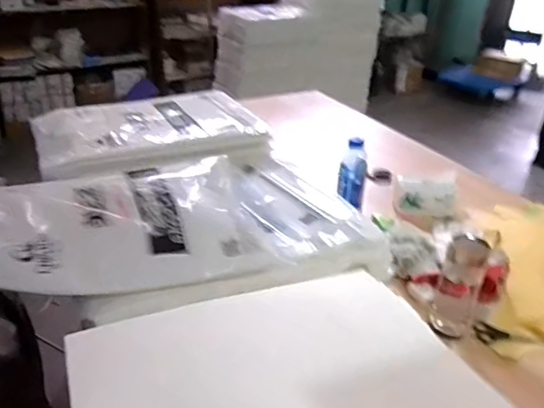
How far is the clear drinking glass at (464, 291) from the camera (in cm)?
88.9
